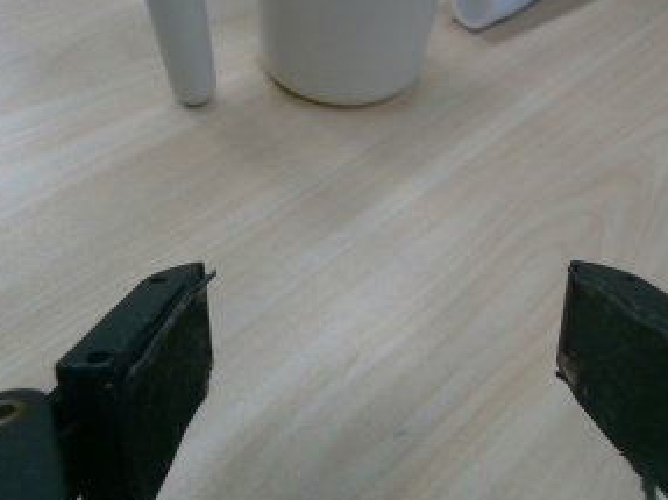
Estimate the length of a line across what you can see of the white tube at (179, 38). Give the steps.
Actual size ≈ 1.7 cm
Edges: (158, 42), (207, 35)
Size in the image = sqrt((207 - 158)^2 + (42 - 35)^2) = 49 px
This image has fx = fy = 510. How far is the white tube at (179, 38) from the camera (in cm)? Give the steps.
Depth = focal length * actual size / size in the image = 510 * 1.7 / 49 = 17.7 cm
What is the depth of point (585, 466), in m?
0.130
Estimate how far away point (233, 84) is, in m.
0.210
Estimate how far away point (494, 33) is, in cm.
25.1
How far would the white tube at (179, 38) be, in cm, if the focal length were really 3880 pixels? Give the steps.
Depth = focal length * actual size / size in the image = 3880 * 1.7 / 49 = 134.6 cm
